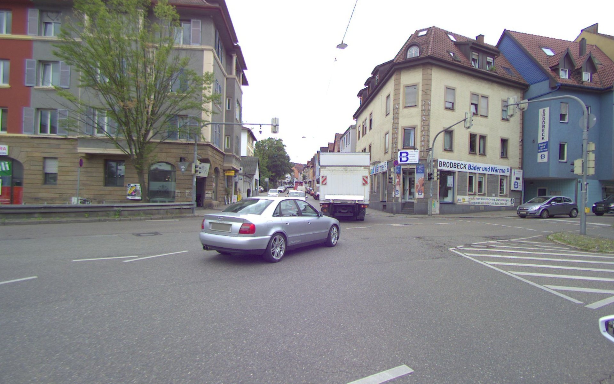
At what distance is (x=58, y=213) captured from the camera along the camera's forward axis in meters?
13.3

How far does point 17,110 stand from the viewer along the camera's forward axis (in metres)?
21.8

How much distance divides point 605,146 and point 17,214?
40.3m

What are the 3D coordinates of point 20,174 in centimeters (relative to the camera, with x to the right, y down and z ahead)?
(-2403, -159, 2618)

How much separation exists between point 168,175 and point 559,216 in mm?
28953

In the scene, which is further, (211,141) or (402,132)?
(402,132)

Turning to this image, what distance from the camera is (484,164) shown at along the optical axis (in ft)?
88.4

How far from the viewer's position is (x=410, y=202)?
25656mm

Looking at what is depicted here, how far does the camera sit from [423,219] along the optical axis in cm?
1742

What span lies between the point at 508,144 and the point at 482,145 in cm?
325

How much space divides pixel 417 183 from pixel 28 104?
93.4ft

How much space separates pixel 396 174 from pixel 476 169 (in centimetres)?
723

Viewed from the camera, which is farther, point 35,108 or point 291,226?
point 35,108

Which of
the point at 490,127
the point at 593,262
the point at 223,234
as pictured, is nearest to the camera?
the point at 223,234

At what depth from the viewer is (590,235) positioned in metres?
11.5

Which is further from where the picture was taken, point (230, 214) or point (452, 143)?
point (452, 143)

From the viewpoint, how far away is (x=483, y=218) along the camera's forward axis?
18558 millimetres

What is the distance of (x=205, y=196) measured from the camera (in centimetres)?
2372

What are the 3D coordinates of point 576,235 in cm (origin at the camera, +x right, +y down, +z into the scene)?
(980, 143, 1156)

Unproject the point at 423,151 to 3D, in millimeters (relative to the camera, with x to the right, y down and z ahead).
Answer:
(8791, -3181, 24290)

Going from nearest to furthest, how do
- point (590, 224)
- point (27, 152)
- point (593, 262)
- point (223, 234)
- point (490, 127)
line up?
1. point (223, 234)
2. point (593, 262)
3. point (590, 224)
4. point (27, 152)
5. point (490, 127)

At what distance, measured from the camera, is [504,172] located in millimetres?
28233

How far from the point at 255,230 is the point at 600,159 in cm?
3434
